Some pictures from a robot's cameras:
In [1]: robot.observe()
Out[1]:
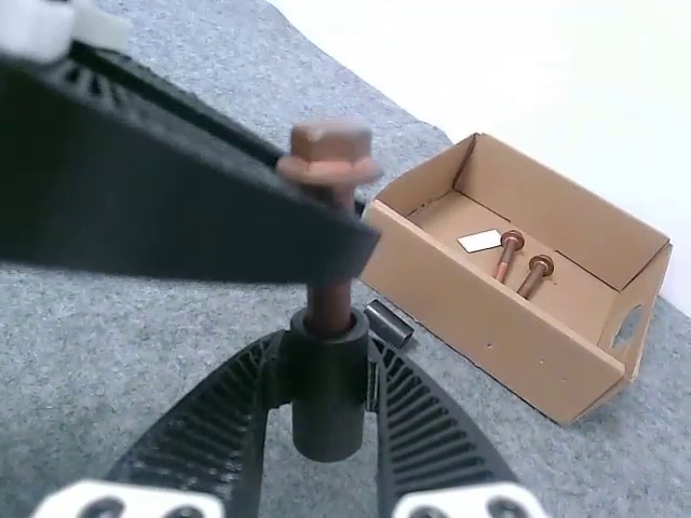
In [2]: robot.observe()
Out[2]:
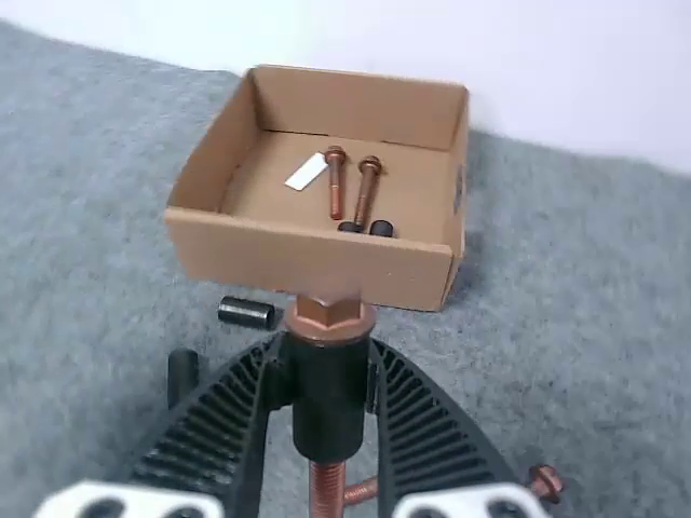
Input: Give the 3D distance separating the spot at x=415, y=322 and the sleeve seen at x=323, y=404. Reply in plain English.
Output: Straight-line distance, the spot at x=415, y=322 to the sleeve seen at x=323, y=404: 22.2 centimeters.
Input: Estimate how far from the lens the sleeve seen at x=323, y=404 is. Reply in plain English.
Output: The range from the camera to the sleeve seen at x=323, y=404 is 12.1 centimeters.
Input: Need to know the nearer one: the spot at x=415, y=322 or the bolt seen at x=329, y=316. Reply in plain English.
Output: In this photo, of the spot at x=415, y=322 and the bolt seen at x=329, y=316, the one closer to the camera is the bolt seen at x=329, y=316.
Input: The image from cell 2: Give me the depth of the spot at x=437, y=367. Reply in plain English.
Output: The spot at x=437, y=367 appears at a camera distance of 31.7 centimeters.
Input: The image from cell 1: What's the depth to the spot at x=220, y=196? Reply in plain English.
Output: The spot at x=220, y=196 sits 7.0 centimeters from the camera.
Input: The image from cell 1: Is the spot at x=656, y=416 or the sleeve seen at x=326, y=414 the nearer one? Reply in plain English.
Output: When the spot at x=656, y=416 and the sleeve seen at x=326, y=414 are compared by distance to the camera, the closer is the sleeve seen at x=326, y=414.
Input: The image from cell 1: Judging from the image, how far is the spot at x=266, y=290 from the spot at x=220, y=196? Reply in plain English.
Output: The spot at x=266, y=290 and the spot at x=220, y=196 sit about 27.0 centimeters from each other.
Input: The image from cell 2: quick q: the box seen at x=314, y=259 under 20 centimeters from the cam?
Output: Nope.
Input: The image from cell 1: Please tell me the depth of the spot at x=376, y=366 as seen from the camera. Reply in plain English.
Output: The camera sees the spot at x=376, y=366 at a depth of 11.5 centimeters.
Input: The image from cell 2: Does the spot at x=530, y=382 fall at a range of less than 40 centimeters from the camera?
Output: Yep.
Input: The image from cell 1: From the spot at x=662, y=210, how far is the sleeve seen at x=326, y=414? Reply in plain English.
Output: In the real scene, the spot at x=662, y=210 and the sleeve seen at x=326, y=414 are separated by 43.6 centimeters, point to point.
